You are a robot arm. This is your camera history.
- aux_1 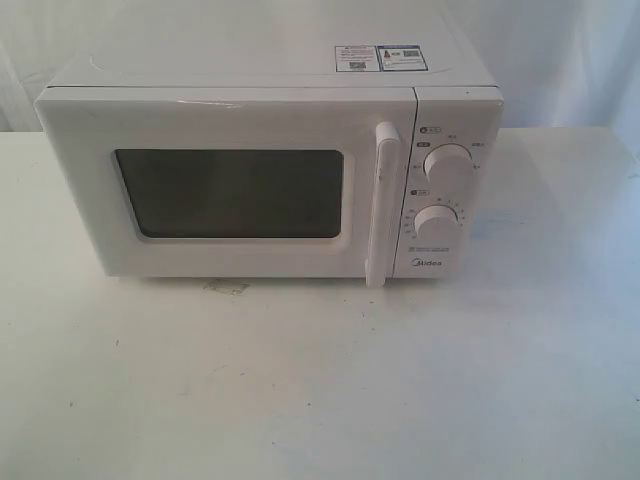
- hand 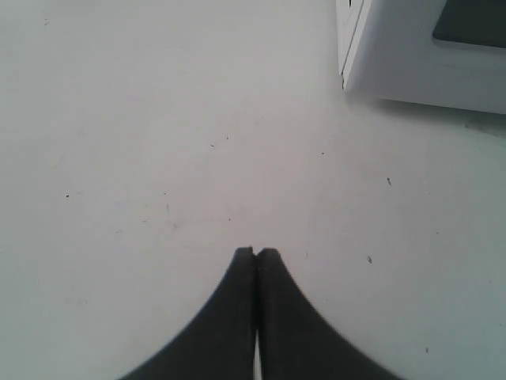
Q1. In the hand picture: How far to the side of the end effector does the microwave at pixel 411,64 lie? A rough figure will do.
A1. right by 12 cm

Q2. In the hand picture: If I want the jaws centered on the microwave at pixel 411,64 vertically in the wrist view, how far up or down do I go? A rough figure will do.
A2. up by 4 cm

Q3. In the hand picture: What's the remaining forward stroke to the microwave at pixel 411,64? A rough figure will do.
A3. ~21 cm

